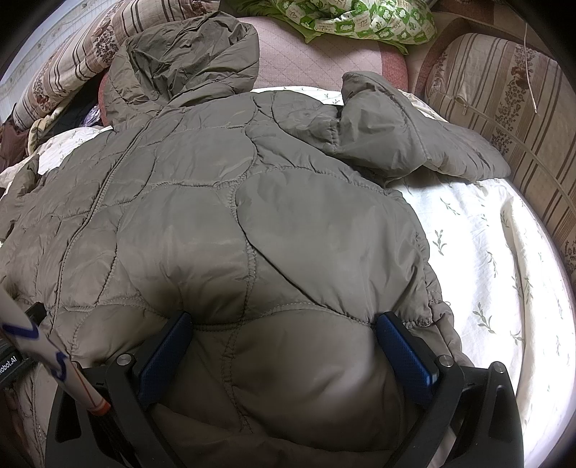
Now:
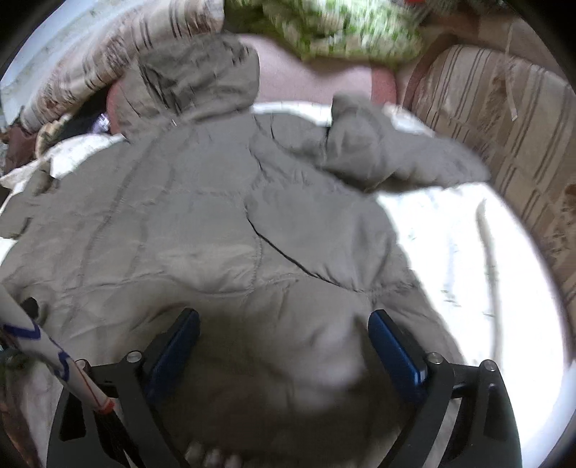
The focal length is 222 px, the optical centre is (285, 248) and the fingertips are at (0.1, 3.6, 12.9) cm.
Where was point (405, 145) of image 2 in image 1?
[431, 131]
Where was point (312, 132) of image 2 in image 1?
[321, 112]
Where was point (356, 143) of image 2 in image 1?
[376, 125]
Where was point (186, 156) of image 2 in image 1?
[172, 143]
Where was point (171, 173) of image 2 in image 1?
[154, 164]
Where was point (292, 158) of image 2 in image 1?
[297, 142]
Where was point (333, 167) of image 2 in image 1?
[347, 153]
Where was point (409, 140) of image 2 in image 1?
[433, 126]
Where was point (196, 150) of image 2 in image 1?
[184, 136]
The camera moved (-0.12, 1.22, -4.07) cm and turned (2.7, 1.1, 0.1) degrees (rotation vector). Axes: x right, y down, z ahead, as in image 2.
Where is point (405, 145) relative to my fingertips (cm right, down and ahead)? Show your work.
In image 1: (431, 131)
Lens distortion: too large to triangulate
Depth ~ 19.4 cm
Right of the camera ~ 12.9 cm
Down from the camera ~ -11.0 cm
Offset = (right, down, depth) - fingertips = (12.9, -11.0, 19.4) - (0.1, 3.6, 12.9) = (12.8, -14.6, 6.5) cm
Between the fingers? no
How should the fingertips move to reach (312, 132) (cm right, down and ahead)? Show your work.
In image 1: (321, 112)
Lens distortion: too large to triangulate
Depth ~ 25.1 cm
Right of the camera ~ 3.4 cm
Down from the camera ~ -14.6 cm
Offset = (right, down, depth) - fingertips = (3.4, -14.6, 25.1) - (0.1, 3.6, 12.9) = (3.3, -18.2, 12.2) cm
Between the fingers? no
